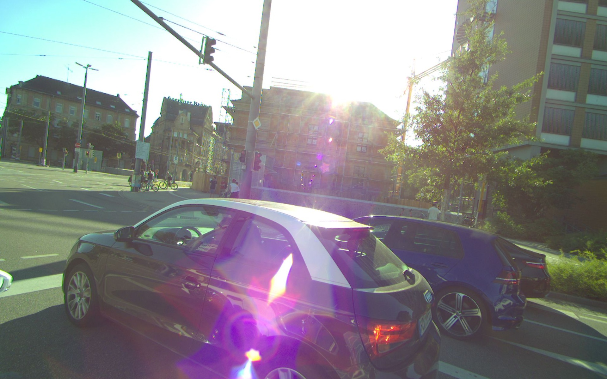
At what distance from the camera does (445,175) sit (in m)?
9.45

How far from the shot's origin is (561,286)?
7849 mm

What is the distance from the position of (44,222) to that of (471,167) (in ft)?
38.0

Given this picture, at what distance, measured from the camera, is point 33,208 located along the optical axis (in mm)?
10368

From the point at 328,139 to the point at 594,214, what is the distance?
81.6 ft

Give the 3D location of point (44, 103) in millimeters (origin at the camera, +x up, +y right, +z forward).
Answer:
(20824, -59859, 71607)

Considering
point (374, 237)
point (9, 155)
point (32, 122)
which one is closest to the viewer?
point (374, 237)

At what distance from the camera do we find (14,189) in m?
15.0

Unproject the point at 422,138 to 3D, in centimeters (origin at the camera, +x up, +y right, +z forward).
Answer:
(170, 349, 930)

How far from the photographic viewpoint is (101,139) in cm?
7126

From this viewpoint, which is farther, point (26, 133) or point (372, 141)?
point (26, 133)

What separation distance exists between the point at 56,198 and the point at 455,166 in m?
16.5

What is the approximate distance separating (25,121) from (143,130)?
62.5 meters

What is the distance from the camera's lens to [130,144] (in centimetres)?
7542

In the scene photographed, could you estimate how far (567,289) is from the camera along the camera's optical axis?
305 inches

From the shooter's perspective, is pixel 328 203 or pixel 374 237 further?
pixel 328 203

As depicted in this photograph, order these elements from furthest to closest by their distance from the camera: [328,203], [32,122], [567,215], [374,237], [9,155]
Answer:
[9,155], [32,122], [567,215], [328,203], [374,237]

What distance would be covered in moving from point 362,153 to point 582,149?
66.2ft

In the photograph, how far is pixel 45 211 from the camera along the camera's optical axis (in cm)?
1014

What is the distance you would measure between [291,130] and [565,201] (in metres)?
26.4

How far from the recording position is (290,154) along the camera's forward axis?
123 ft

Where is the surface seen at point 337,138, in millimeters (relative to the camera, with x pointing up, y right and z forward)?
(6625, 3727, 36154)
